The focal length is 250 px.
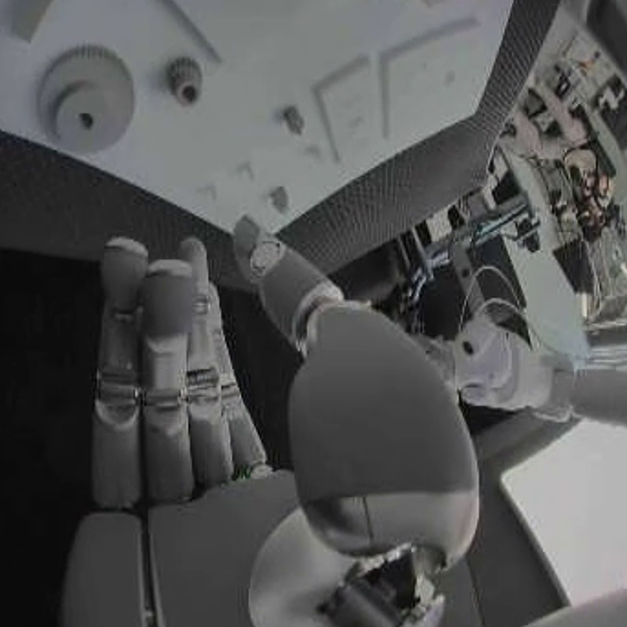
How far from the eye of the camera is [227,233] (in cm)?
31.4

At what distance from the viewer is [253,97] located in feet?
0.533

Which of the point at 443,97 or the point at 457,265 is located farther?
the point at 457,265

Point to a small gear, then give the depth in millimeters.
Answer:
(181, 77), 111 millimeters

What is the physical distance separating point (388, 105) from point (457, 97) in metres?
0.114

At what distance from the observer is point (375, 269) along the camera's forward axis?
140.5cm

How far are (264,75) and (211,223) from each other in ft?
0.552

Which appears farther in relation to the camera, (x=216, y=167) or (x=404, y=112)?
(x=404, y=112)

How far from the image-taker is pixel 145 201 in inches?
7.52

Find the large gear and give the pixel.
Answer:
(88, 94)

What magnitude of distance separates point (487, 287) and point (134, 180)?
124.4 cm

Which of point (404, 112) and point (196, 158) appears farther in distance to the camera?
point (404, 112)

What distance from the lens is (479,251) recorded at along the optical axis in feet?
3.435

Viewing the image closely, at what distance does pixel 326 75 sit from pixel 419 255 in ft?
3.204

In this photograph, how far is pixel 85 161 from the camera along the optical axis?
11.8 cm

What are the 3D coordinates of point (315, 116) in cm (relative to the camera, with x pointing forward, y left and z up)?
(20.7, -0.6, 14.9)

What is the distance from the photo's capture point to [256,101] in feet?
0.548

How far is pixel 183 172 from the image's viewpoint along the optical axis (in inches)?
7.43

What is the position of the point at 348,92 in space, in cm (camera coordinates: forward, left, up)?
(18.8, -3.6, 15.6)
